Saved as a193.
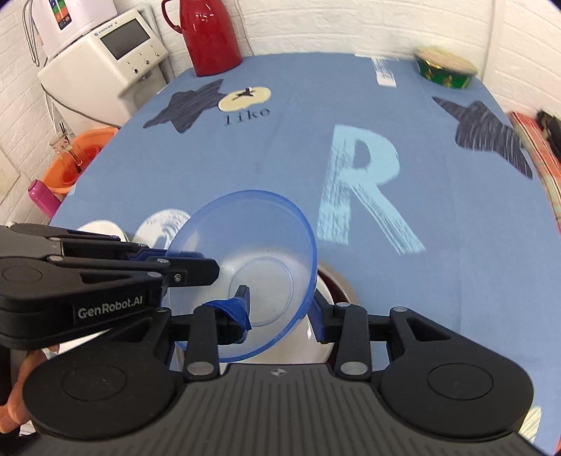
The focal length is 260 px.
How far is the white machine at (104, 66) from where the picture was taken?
19.1 inches.

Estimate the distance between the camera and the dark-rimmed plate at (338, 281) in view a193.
7.5 inches.

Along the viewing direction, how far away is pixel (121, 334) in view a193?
2.9 inches.

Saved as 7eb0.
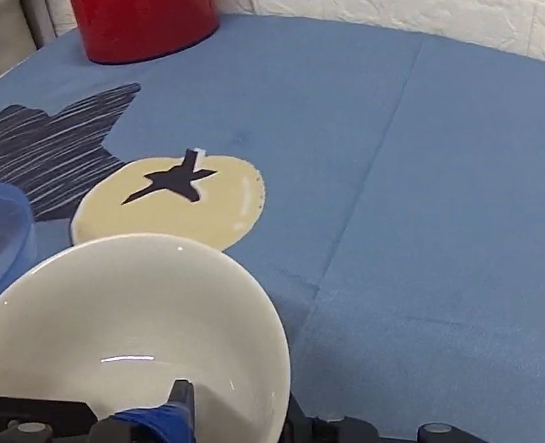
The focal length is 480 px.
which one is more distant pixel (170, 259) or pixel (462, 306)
Pixel (462, 306).

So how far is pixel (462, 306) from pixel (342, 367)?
2.4 inches.

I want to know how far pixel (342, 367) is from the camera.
7.1 inches.

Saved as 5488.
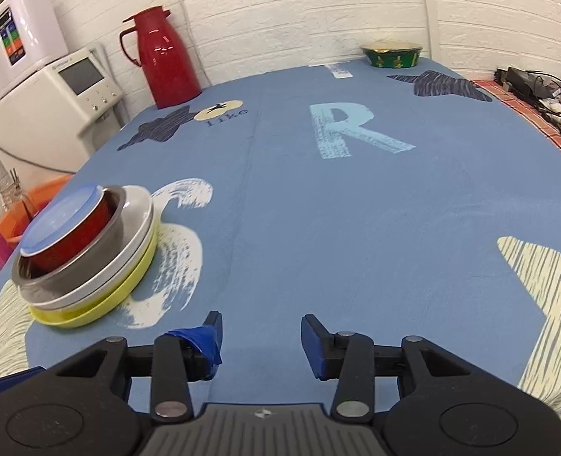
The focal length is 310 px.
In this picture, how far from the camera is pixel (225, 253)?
10.6 inches.

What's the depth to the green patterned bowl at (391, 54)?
24.2 inches.

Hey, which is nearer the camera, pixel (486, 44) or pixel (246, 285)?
Pixel (246, 285).

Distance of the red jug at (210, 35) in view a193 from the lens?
20.2 inches.

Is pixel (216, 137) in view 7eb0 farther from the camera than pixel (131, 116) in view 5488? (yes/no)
No.

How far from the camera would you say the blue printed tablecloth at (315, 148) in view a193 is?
13.7 inches.

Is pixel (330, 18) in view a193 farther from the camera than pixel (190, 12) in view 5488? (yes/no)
No.

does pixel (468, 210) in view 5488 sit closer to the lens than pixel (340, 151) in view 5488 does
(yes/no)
Yes.

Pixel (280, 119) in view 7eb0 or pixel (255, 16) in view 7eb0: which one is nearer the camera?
Pixel (280, 119) in view 7eb0.

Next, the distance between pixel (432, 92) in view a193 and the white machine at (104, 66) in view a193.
31.4 inches.

